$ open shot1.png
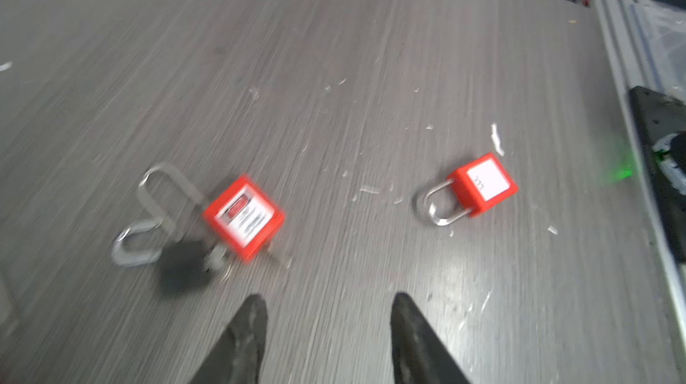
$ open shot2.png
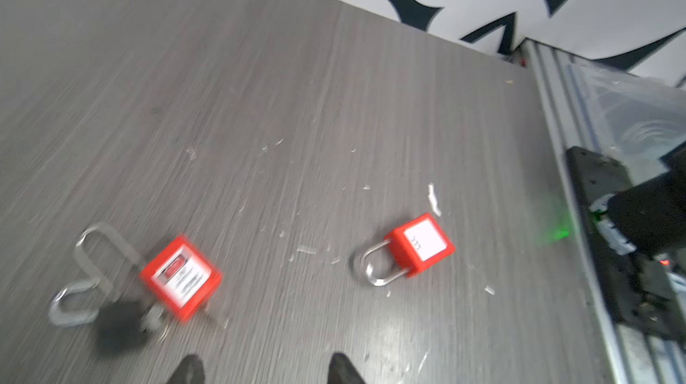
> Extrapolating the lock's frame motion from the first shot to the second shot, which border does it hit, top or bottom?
bottom
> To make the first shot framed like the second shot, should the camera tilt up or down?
up
